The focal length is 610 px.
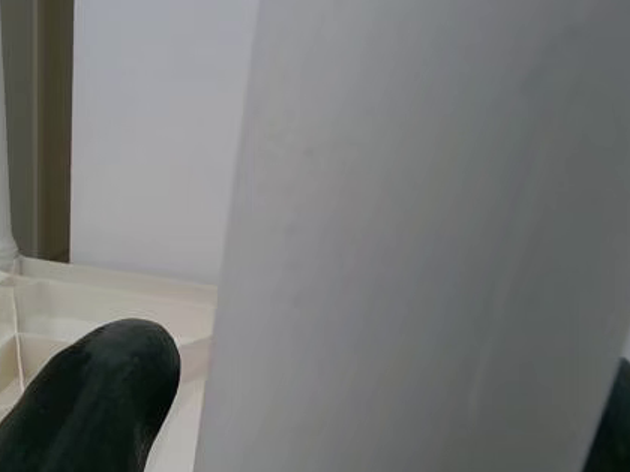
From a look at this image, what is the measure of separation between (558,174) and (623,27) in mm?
13

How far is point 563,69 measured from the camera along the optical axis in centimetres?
5.3

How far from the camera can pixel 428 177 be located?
55 mm

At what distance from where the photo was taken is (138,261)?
0.53 metres

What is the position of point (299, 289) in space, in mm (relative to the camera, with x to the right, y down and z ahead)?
(-2, 5, 56)

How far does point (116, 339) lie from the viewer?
8.4 cm

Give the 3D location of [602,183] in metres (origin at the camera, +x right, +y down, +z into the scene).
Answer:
(0.026, -0.005, 0.057)

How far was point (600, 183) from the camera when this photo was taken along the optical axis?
0.06 m

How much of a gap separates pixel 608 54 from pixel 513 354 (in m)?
0.03

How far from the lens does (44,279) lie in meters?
0.54

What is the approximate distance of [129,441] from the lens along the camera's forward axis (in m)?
0.07

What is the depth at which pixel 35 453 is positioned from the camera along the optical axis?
59 mm

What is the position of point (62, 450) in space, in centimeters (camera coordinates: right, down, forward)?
(-2.6, 2.2, 6.0)

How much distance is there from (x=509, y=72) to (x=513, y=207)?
1.2cm

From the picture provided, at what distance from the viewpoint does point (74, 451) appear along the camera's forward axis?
0.197 feet

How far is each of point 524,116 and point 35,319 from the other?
0.54 m
